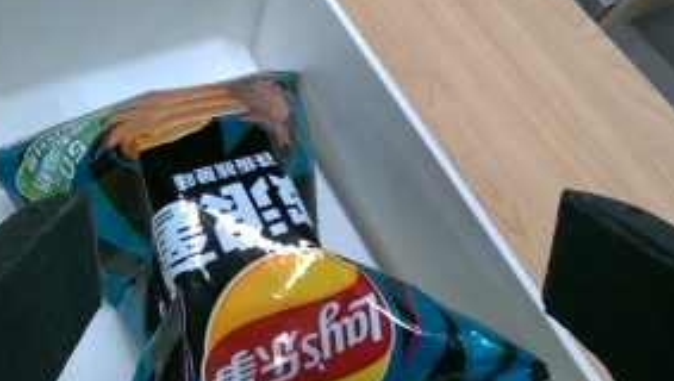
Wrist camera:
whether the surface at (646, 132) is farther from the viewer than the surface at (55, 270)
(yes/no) yes
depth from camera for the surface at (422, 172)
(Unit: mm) 237 mm
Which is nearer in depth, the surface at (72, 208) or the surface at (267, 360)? the surface at (72, 208)
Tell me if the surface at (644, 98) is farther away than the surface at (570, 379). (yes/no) yes
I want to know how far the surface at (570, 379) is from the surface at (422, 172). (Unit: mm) 98 mm
